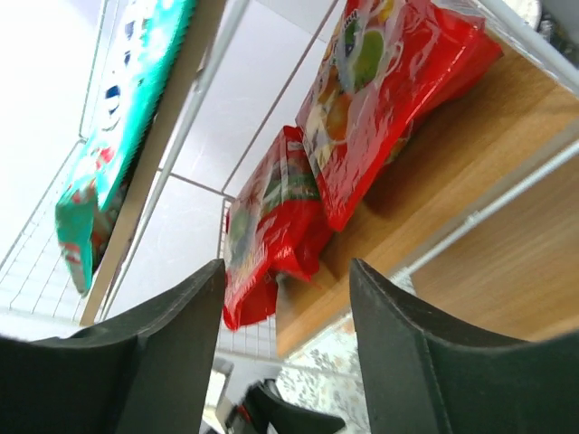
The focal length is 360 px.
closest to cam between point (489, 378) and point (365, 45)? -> Point (489, 378).
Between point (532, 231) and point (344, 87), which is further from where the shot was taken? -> Point (532, 231).
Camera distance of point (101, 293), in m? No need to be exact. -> Approx. 0.23 meters.
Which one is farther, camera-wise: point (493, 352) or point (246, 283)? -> Point (246, 283).
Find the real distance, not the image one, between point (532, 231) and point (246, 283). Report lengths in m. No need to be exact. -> Approx. 0.33 meters.
